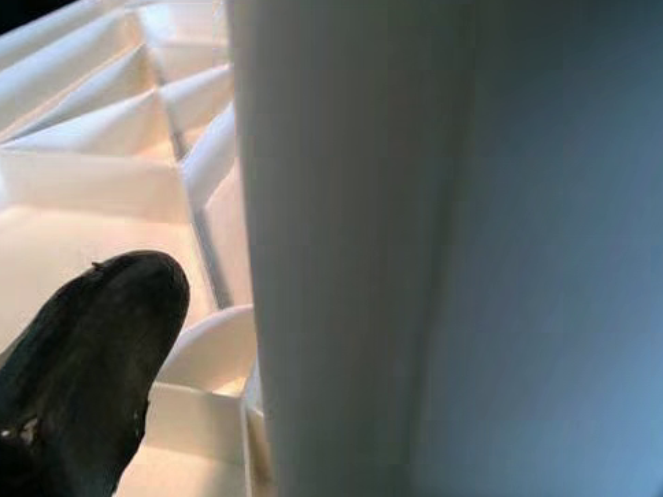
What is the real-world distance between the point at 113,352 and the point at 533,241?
0.179ft

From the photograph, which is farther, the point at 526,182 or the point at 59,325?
the point at 59,325

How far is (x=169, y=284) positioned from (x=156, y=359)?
0.043 ft

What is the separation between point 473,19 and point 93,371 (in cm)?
6.9

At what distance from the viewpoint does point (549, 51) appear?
1.48 inches

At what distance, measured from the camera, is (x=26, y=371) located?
6.2 centimetres

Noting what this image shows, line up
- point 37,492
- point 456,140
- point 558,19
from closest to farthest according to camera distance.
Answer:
1. point 558,19
2. point 37,492
3. point 456,140

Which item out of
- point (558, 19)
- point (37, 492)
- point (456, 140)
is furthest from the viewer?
point (456, 140)

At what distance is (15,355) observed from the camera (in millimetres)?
64

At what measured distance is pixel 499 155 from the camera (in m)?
0.055

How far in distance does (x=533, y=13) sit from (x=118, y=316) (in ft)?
0.220

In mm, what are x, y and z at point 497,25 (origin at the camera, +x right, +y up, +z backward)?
(23, 30, -74)

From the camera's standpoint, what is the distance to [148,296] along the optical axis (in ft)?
0.279

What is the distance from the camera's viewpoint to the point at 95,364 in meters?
0.068

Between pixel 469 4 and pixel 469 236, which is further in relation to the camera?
pixel 469 4

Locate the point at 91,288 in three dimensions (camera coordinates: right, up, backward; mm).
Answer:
(-34, -6, -77)

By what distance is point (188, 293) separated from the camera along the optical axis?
10.1 cm

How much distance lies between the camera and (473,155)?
64mm

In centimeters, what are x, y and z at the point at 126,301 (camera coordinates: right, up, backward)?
(-3.0, -0.8, -7.9)

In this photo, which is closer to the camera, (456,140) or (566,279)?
(566,279)

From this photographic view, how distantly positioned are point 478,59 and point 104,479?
75 mm

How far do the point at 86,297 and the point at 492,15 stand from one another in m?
0.068

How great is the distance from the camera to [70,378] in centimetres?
6.4
